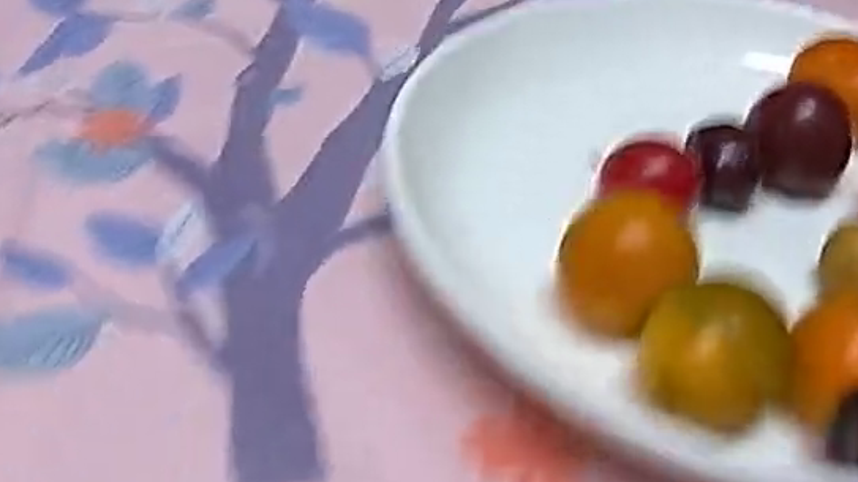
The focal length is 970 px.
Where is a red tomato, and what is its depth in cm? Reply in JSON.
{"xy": [656, 160], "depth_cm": 28.4}
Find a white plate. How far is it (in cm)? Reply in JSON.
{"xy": [508, 124], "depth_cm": 32.6}
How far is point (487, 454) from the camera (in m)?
0.234
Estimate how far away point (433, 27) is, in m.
0.401
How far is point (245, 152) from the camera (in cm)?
33.1
